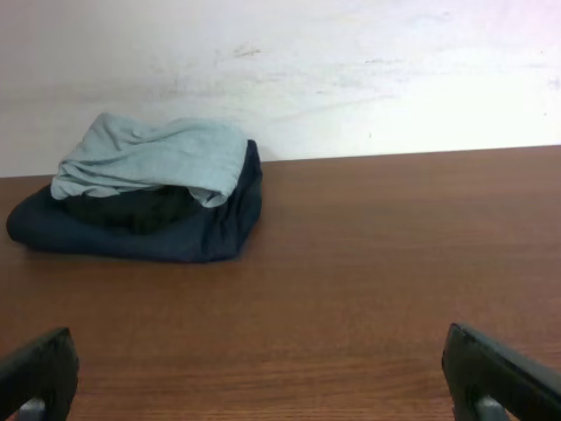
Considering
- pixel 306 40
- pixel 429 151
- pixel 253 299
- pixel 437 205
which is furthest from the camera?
pixel 429 151

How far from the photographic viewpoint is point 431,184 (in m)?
0.53

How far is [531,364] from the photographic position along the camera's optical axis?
0.07 m

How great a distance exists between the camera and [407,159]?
1.978ft

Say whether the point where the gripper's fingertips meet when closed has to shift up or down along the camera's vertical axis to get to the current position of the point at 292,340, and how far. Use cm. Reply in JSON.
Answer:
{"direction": "down", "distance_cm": 7.1}

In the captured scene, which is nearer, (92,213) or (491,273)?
(491,273)

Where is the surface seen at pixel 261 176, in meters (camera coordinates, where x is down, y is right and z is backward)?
(-0.050, -0.029, -0.553)

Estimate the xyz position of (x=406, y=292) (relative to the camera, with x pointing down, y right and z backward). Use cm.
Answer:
(7.5, 11.3, -34.8)

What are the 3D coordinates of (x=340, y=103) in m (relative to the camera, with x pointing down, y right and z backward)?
(-0.163, 0.091, -0.583)

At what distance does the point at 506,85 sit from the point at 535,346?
0.43 metres

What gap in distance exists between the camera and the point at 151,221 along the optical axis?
0.40m

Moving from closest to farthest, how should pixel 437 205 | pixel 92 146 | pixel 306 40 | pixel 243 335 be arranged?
1. pixel 243 335
2. pixel 92 146
3. pixel 437 205
4. pixel 306 40

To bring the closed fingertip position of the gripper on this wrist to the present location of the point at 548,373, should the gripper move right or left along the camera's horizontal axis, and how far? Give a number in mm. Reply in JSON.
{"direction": "right", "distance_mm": 53}

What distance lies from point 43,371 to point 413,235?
397 mm

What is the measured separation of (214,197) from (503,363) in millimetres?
353

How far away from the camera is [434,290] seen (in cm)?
35.0

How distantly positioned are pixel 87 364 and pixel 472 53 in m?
0.61

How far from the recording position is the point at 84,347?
30.7cm

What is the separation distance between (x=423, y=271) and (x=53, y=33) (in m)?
0.58

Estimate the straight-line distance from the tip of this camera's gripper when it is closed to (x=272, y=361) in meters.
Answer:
0.21

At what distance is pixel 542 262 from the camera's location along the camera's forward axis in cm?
37.6

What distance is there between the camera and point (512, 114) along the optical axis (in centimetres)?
59.6

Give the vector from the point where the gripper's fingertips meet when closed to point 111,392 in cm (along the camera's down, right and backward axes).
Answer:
(10.0, -11.8, -17.6)

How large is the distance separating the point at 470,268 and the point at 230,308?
23.3 cm

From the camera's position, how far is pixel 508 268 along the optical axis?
37.1cm

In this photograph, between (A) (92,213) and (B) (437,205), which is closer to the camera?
(A) (92,213)

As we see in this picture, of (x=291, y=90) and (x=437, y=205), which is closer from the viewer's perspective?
(x=437, y=205)
